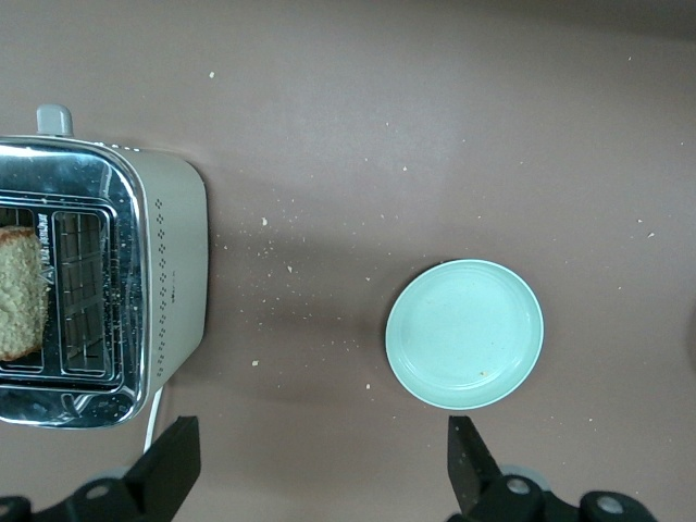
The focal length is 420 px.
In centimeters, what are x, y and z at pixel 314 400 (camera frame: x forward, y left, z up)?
(56.3, 4.9, -18.1)

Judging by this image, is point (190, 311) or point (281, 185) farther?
point (281, 185)

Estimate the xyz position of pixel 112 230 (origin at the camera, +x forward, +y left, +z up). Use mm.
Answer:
(331, 189, 28)

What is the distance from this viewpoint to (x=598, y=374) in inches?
22.24

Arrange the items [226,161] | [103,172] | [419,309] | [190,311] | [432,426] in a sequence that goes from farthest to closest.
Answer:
[432,426]
[419,309]
[226,161]
[190,311]
[103,172]

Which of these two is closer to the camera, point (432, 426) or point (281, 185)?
point (281, 185)

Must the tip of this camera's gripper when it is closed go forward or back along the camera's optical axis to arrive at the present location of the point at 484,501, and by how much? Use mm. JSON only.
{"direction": "back", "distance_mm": 65}

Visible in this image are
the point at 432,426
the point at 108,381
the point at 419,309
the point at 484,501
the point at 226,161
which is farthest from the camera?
the point at 432,426

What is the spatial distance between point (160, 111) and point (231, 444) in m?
0.44

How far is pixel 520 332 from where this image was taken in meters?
0.54

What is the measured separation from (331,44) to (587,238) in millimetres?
392

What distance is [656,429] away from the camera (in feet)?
1.91

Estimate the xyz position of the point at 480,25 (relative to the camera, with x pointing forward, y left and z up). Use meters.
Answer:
(0.477, -0.147, 0.274)

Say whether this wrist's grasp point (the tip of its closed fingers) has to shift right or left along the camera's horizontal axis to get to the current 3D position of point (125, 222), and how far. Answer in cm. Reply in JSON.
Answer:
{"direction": "left", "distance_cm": 16.8}

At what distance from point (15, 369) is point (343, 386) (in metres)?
0.35

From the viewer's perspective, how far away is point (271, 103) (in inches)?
19.23

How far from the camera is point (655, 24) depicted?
0.48 meters

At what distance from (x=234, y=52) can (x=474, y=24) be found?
27.6cm

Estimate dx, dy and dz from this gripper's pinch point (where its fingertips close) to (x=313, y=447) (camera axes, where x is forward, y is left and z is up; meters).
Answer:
(0.413, 0.042, -0.188)

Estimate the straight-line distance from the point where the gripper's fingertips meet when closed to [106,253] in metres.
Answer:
0.26

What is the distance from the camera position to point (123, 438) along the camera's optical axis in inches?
22.39

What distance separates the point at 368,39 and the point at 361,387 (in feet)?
1.41

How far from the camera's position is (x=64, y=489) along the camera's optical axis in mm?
582

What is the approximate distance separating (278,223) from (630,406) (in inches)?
21.11

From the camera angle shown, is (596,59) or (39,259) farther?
(596,59)

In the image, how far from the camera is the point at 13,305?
13.18 inches

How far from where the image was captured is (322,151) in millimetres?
500
